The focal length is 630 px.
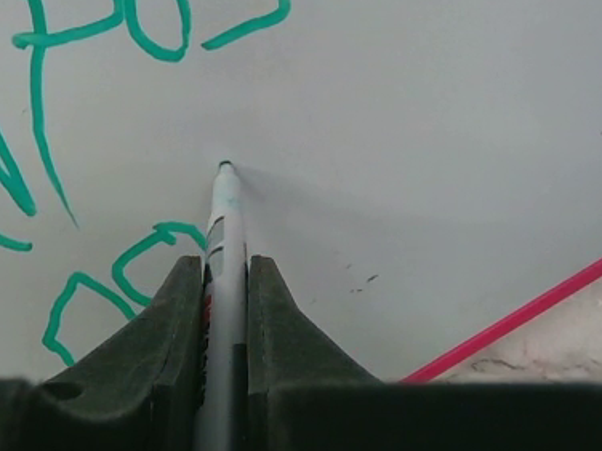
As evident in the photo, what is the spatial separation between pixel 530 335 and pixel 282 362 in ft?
0.61

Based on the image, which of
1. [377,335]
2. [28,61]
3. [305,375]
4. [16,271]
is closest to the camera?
[305,375]

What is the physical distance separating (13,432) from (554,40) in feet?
0.58

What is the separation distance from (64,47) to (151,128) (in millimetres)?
32

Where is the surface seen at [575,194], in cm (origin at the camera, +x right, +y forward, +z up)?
(8.3, 19.6, 1.0)

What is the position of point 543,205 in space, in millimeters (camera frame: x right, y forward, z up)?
(74, 197, 6)

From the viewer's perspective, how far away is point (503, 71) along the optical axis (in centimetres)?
17.8

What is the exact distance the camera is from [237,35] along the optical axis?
0.17 meters

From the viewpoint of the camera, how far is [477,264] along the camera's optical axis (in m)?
0.20

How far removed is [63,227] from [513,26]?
14.3 centimetres

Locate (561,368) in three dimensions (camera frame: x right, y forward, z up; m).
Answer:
(0.096, 0.242, -0.053)

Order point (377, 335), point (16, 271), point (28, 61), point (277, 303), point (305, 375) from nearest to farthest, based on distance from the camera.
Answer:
point (305, 375) → point (277, 303) → point (28, 61) → point (16, 271) → point (377, 335)

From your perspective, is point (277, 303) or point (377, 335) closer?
point (277, 303)

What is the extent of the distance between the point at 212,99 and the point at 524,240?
0.349 feet

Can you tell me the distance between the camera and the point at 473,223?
7.79 inches

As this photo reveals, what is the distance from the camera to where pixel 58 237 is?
189 mm

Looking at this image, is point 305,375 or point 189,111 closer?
point 305,375

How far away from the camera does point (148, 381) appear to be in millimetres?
78

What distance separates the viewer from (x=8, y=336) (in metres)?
0.20

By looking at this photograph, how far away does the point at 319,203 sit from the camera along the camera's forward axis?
19.1cm

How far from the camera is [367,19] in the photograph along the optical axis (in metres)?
0.17

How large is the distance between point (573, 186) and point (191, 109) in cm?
11.7
